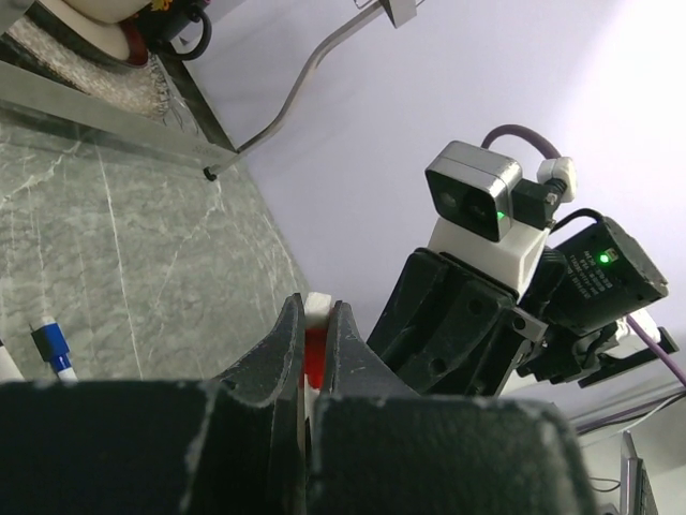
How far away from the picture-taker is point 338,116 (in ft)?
2.660

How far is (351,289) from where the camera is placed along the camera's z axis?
847 millimetres

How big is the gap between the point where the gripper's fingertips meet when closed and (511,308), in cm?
10.1

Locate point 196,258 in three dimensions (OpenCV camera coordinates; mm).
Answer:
(-176, -3, 510)

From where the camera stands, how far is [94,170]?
42.0cm

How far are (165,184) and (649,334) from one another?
56.9 centimetres

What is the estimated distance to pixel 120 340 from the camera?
0.351 m

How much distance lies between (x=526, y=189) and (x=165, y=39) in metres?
0.579

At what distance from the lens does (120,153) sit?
1.543 ft

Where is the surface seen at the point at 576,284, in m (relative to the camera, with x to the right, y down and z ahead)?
(0.138, 0.014, 0.244)

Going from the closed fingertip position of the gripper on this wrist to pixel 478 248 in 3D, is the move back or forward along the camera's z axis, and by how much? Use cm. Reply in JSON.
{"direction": "forward", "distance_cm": 7.0}

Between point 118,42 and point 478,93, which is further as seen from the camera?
point 478,93

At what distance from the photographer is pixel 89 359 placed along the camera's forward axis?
12.46 inches

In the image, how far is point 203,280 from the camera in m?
0.500

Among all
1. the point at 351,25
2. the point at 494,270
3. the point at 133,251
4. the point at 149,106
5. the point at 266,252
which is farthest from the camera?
the point at 266,252

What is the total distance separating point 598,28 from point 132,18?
0.733m

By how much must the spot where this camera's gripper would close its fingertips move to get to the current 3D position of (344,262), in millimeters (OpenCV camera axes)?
(12, -14, 693)

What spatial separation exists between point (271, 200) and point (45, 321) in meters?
0.586

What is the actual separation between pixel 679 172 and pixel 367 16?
59.4cm

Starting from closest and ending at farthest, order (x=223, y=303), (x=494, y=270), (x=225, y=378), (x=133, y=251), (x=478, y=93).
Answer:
(x=225, y=378), (x=494, y=270), (x=133, y=251), (x=223, y=303), (x=478, y=93)

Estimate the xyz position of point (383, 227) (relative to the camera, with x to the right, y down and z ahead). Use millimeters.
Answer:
(81, -63, 819)

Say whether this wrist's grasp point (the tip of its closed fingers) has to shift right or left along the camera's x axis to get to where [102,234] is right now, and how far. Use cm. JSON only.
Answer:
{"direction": "left", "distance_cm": 21.7}

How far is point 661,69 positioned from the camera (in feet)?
2.290

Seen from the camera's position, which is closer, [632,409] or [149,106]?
[149,106]

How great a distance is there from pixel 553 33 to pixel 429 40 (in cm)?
21.2

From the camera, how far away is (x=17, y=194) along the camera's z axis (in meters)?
0.328

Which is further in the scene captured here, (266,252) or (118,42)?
(266,252)
